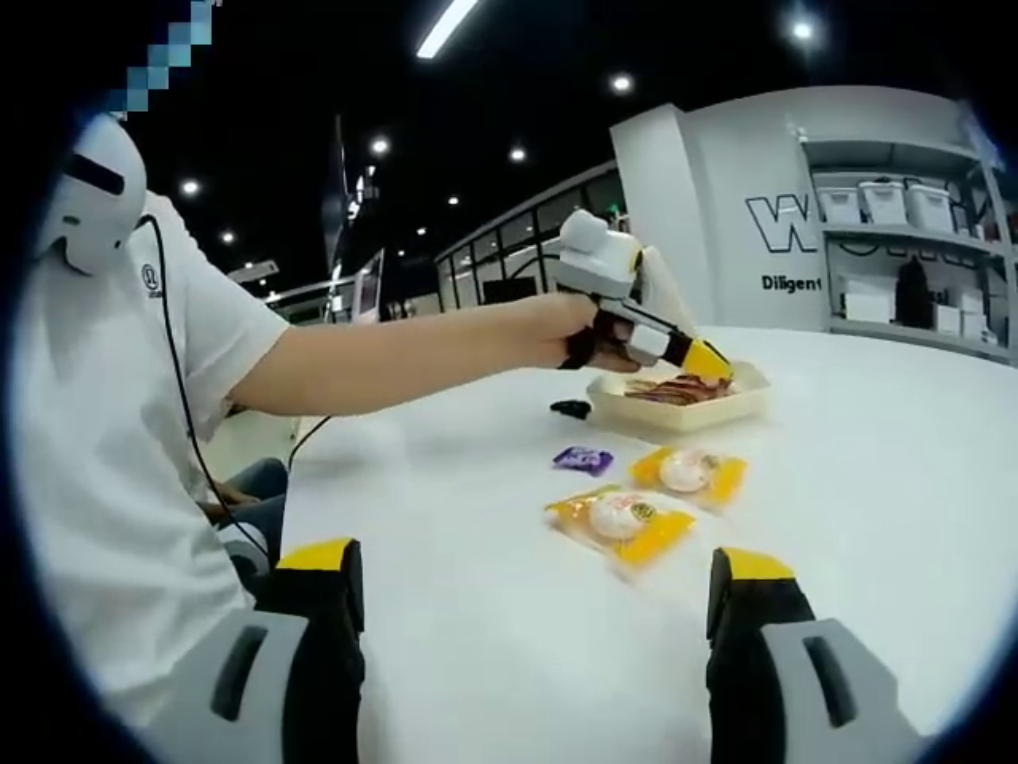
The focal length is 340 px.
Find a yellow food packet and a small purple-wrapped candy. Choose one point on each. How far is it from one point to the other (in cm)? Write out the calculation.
Yellow food packet: pixel (613, 518), depth: about 16.4 cm
Small purple-wrapped candy: pixel (584, 460), depth: about 25.3 cm
Offset in the image plane: about 1.4 cm
Depth offset = 25.3 - 16.4 = 8.9 cm
Total distance = sqrt(offset in the image plane^2 + depth offset^2) = sqrt(1.4^2 + 8.9^2) = 9.0 cm
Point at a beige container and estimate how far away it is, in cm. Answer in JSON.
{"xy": [748, 398], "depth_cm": 26.2}
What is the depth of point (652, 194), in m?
2.22
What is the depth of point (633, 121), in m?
2.04
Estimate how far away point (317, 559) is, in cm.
7.9
